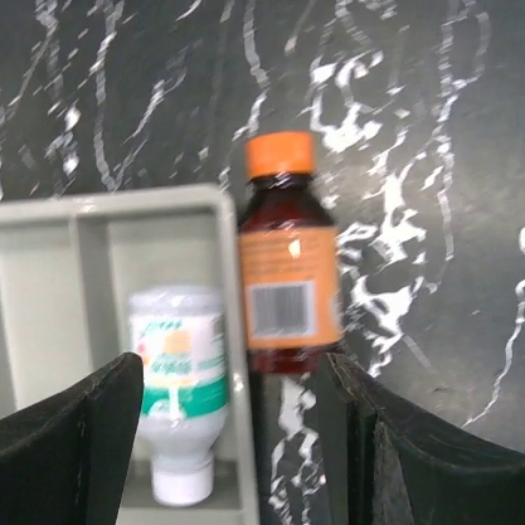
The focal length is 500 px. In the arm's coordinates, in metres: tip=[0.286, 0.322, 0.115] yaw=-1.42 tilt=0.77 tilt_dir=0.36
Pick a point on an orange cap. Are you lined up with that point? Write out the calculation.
Orange cap: pixel (281, 151)
Where the gripper would land if it went straight down: (258, 329)
Error right in the picture ≈ 0.008 m
Error up in the picture ≈ 0.073 m
Picture right, in the arm's axes = (cos(yaw), sin(yaw)) = (cos(-1.42), sin(-1.42)) = (0.150, -0.989)
Picture up, in the arm's axes = (-sin(yaw), cos(yaw)) = (0.989, 0.150)
Move = error right × picture right + error up × picture up = 0.008 × (0.150, -0.989) + 0.073 × (0.989, 0.150) = (0.073, 0.003) m
Target = tip + move = (0.286, 0.322) + (0.073, 0.003) = (0.359, 0.325) m
Length of the move = √(0.073² + 0.003²) = 0.073 m
Lined up (within 0.02 m)? 0.073 ≥ 0.02, so no
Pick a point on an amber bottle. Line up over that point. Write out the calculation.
Amber bottle: pixel (288, 273)
Where the gripper would land if it went straight down: (258, 329)
Error right in the picture ≈ 0.013 m
Error up in the picture ≈ 0.023 m
Picture right, in the arm's axes = (cos(yaw), sin(yaw)) = (cos(-1.42), sin(-1.42)) = (0.150, -0.989)
Picture up, in the arm's axes = (-sin(yaw), cos(yaw)) = (0.989, 0.150)
Move = error right × picture right + error up × picture up = 0.013 × (0.150, -0.989) + 0.023 × (0.989, 0.150) = (0.025, -0.009) m
Target = tip + move = (0.286, 0.322) + (0.025, -0.009) = (0.311, 0.313) m
Length of the move = √(0.025² + (-0.009)²) = 0.027 m
Lined up already (within 0.02 m)? 0.027 ≥ 0.02, so no
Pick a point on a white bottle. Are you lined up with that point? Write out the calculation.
White bottle: pixel (176, 320)
Where the gripper would land if it went straight down: (258, 329)
Error right in the picture ≈ -0.034 m
Error up in the picture ≈ 0.003 m
Picture right, in the arm's axes = (cos(yaw), sin(yaw)) = (cos(-1.42), sin(-1.42)) = (0.150, -0.989)
Picture up, in the arm's axes = (-sin(yaw), cos(yaw)) = (0.989, 0.150)
Move = error right × picture right + error up × picture up = -0.034 × (0.150, -0.989) + 0.003 × (0.989, 0.150) = (-0.002, 0.034) m
Target = tip + move = (0.286, 0.322) + (-0.002, 0.034) = (0.284, 0.356) m
Length of the move = √((-0.002)² + 0.034²) = 0.034 m
Lined up (within 0.02 m)? 0.034 ≥ 0.02, so no
